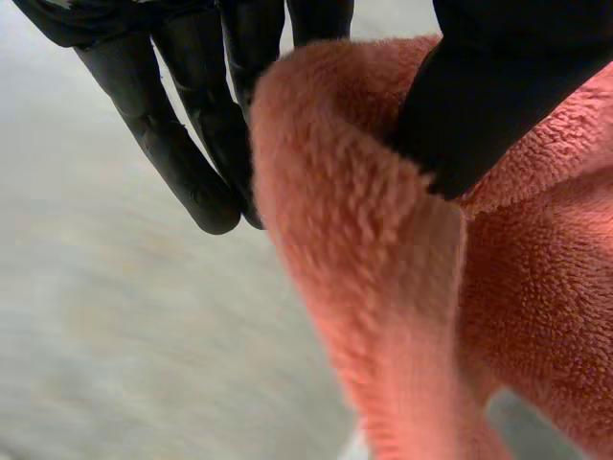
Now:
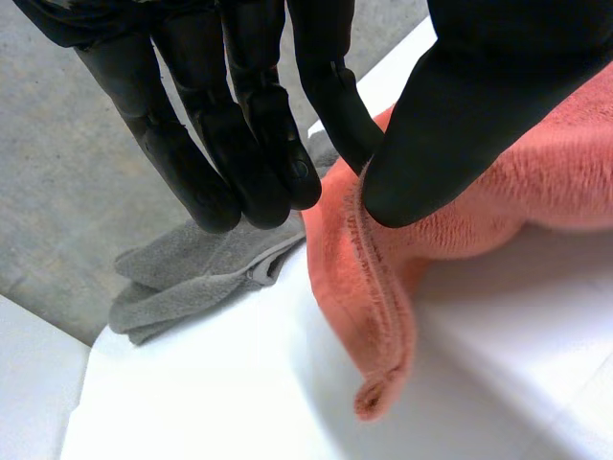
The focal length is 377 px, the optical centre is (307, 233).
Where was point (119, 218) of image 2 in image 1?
[251, 440]
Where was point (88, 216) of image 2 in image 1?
[221, 444]
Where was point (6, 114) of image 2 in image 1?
[145, 359]
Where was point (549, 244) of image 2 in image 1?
out of view
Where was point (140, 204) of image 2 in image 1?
[270, 421]
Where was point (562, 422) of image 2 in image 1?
out of view
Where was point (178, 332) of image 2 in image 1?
out of view
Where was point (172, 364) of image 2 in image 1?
out of view
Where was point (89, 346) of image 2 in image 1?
out of view
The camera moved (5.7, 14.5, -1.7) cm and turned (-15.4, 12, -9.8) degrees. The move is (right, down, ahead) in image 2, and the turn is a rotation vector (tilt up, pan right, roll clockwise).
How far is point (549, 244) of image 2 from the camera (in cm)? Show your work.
In image 1: out of view, so can't triangulate
Depth ≈ 20.5 cm
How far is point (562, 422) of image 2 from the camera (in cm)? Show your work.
In image 1: out of view, so can't triangulate
Depth ≈ 15.2 cm
